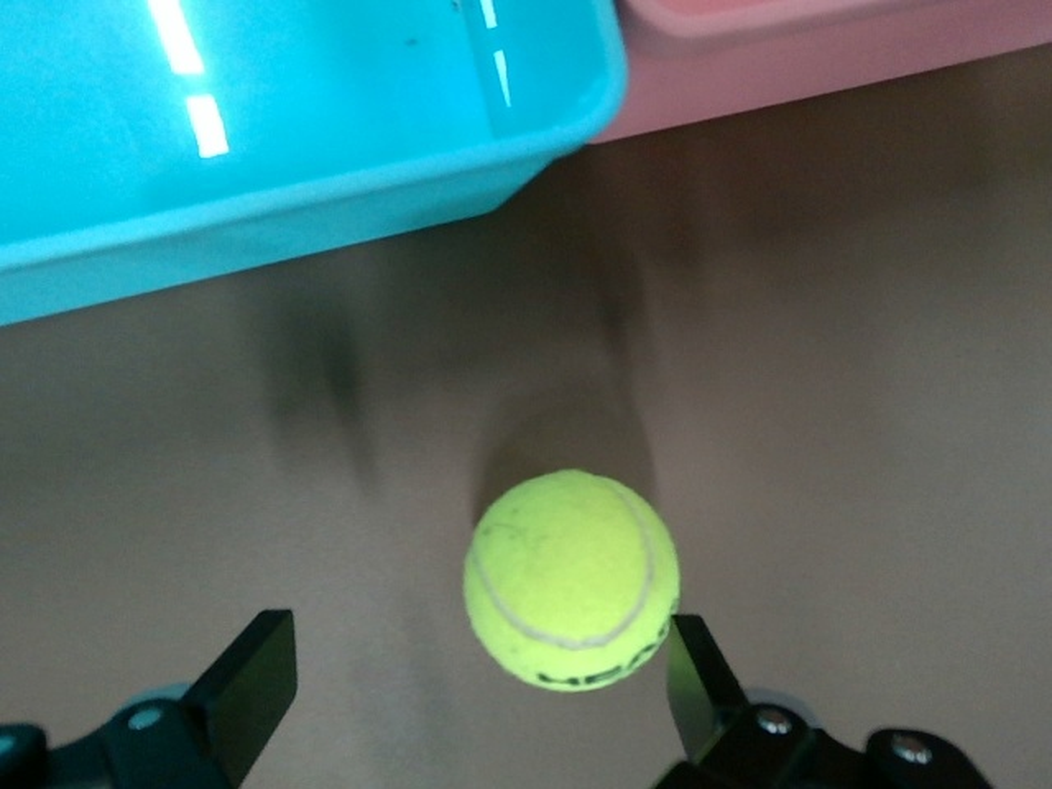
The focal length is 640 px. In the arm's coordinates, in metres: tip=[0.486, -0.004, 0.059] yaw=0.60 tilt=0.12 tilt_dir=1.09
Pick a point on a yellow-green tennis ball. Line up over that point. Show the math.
Yellow-green tennis ball: pixel (571, 567)
Where the gripper would land: (486, 615)
Error right in the image ≈ 0.023 m
Error up in the image ≈ 0.013 m
Image right, in the arm's axes = (cos(yaw), sin(yaw)) = (cos(0.60), sin(0.60)) = (0.825, 0.565)
Image up, in the arm's axes = (-sin(yaw), cos(yaw)) = (-0.565, 0.825)
Move = error right × image right + error up × image up = 0.023 × (0.825, 0.565) + 0.013 × (-0.565, 0.825) = (0.012, 0.024) m
New position = tip + move = (0.486, -0.004) + (0.012, 0.024) = (0.498, 0.020) m
Distance to move = √(0.012² + 0.024²) = 0.027 m
Lined up before moving (within 0.02 m)? 0.027 ≥ 0.02, so no
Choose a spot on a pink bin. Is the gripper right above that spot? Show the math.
Pink bin: pixel (707, 58)
Where the gripper would land: (486, 615)
Error right in the image ≈ 0.052 m
Error up in the image ≈ 0.136 m
Image right, in the arm's axes = (cos(yaw), sin(yaw)) = (cos(0.60), sin(0.60)) = (0.825, 0.565)
Image up, in the arm's axes = (-sin(yaw), cos(yaw)) = (-0.565, 0.825)
Move = error right × image right + error up × image up = 0.052 × (0.825, 0.565) + 0.136 × (-0.565, 0.825) = (-0.034, 0.142) m
New position = tip + move = (0.486, -0.004) + (-0.034, 0.142) = (0.452, 0.138) m
Distance to move = √((-0.034)² + 0.142²) = 0.146 m
Lined up (within 0.02 m)? 0.146 ≥ 0.02, so no
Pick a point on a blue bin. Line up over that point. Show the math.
Blue bin: pixel (191, 140)
Where the gripper would land: (486, 615)
Error right in the image ≈ -0.090 m
Error up in the image ≈ 0.141 m
Image right, in the arm's axes = (cos(yaw), sin(yaw)) = (cos(0.60), sin(0.60)) = (0.825, 0.565)
Image up, in the arm's axes = (-sin(yaw), cos(yaw)) = (-0.565, 0.825)
Move = error right × image right + error up × image up = -0.090 × (0.825, 0.565) + 0.141 × (-0.565, 0.825) = (-0.154, 0.065) m
New position = tip + move = (0.486, -0.004) + (-0.154, 0.065) = (0.332, 0.061) m
Distance to move = √((-0.154)² + 0.065²) = 0.167 m
Lined up before moving (within 0.02 m)? 0.167 ≥ 0.02, so no
